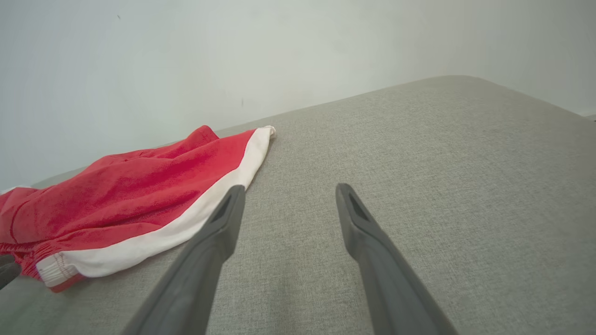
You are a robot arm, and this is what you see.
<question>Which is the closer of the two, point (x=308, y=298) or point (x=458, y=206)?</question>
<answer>Point (x=308, y=298).</answer>
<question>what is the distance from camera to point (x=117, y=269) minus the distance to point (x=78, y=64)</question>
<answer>Approximately -319 mm.</answer>
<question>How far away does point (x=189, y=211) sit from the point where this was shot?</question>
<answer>Approximately 217 mm.</answer>
